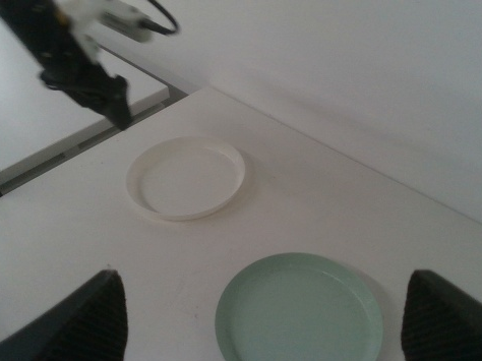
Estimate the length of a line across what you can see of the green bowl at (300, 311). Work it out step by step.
Physical size ≈ 18.5 cm
Edge pixels: (217, 309), (380, 309)
Size in pixels = 380 − 217 = 163 px
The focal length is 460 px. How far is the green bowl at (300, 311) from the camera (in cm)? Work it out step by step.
Distance = focal length × physical size / size in pixels = 460 × 18.5 / 163 = 52.2 cm
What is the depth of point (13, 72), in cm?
97.9
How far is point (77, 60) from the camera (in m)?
0.497
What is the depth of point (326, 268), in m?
0.571
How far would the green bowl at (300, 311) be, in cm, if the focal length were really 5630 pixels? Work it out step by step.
Distance = focal length × physical size / size in pixels = 5630 × 18.5 / 163 = 639.0 cm
